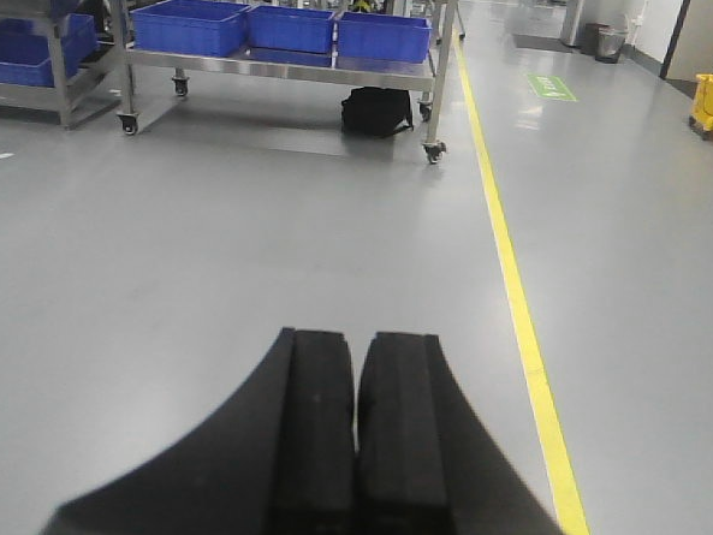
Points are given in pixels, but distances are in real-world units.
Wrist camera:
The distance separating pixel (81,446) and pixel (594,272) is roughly 63.2 inches.
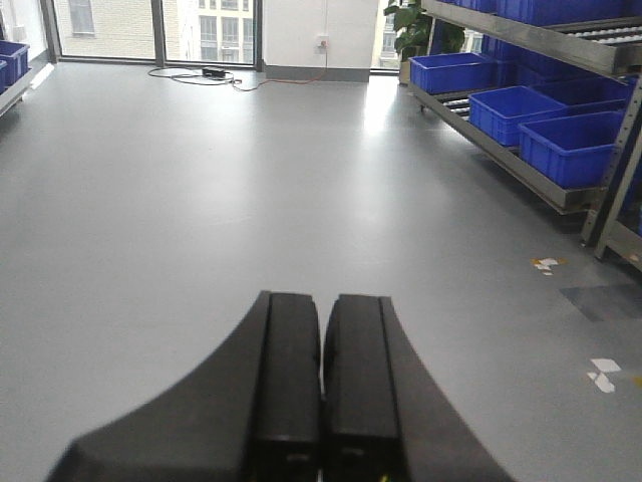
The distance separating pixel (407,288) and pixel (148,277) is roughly 33.8 inches.
